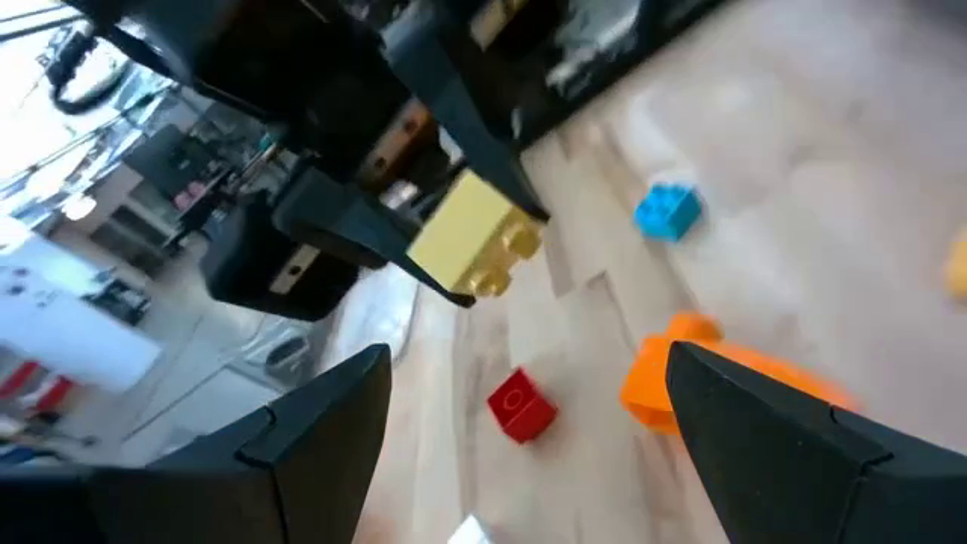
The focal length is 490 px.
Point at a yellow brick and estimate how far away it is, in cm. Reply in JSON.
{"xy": [478, 234], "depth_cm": 14.3}
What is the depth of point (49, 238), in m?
4.277
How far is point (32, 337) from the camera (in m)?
3.969
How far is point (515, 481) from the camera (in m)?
0.283
